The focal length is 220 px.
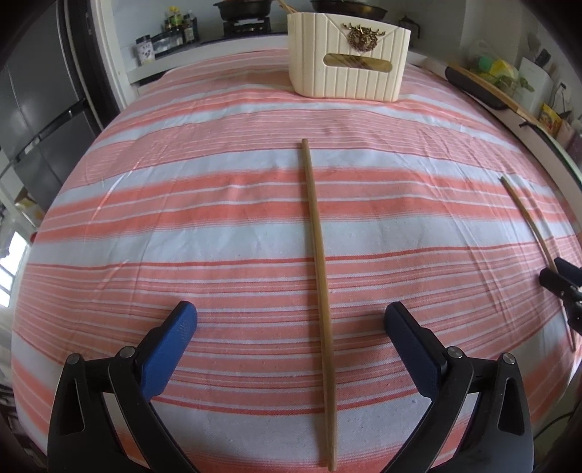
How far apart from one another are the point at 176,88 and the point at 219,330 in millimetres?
447

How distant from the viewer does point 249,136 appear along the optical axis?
0.200 meters

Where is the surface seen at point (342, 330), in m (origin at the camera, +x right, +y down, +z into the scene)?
(0.027, 0.045, 0.104)

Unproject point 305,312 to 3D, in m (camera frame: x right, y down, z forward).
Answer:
(0.008, 0.036, 0.110)

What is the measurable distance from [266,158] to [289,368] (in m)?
0.156

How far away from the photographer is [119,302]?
4.30 inches

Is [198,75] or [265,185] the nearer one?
[265,185]

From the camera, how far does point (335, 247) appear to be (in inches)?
5.14

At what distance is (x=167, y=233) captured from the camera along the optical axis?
0.138 m

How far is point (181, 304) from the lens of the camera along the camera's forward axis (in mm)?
99

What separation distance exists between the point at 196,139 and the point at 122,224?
0.115 meters

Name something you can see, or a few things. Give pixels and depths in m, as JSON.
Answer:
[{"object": "cream ribbed plastic holder", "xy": [345, 76], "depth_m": 0.231}]

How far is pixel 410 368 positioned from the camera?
7.2cm

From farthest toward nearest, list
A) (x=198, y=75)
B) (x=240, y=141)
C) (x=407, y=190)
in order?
(x=198, y=75) → (x=240, y=141) → (x=407, y=190)

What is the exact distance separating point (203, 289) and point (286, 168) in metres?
0.110

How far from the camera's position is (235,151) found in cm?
18.6

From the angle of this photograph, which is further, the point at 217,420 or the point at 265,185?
the point at 265,185

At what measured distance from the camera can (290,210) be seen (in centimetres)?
14.7
